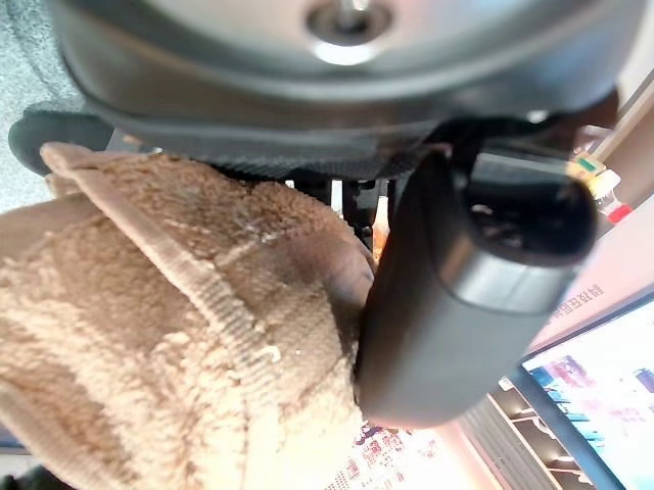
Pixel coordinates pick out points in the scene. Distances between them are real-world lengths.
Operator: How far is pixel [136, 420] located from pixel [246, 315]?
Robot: 3 centimetres
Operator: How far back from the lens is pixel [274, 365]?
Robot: 7 centimetres
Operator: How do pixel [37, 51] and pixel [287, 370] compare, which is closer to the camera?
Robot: Pixel [287, 370]
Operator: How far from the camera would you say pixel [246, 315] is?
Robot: 7 centimetres
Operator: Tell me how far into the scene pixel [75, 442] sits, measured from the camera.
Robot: 6 centimetres
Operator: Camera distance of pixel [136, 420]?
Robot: 6 centimetres
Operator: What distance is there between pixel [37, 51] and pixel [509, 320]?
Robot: 71 centimetres
